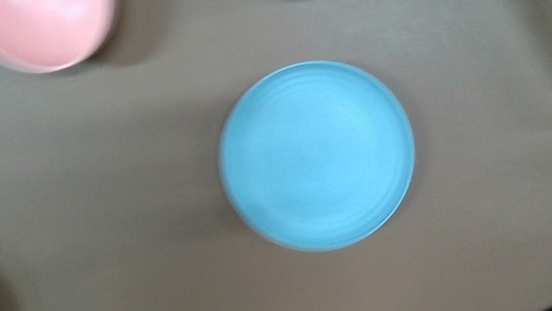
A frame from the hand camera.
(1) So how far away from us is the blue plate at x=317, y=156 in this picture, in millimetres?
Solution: about 444 millimetres
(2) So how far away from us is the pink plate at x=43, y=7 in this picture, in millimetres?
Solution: about 389 millimetres
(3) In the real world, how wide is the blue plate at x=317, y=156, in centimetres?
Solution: about 21 centimetres
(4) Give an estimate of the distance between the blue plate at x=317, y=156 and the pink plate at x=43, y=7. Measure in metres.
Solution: about 0.31 metres
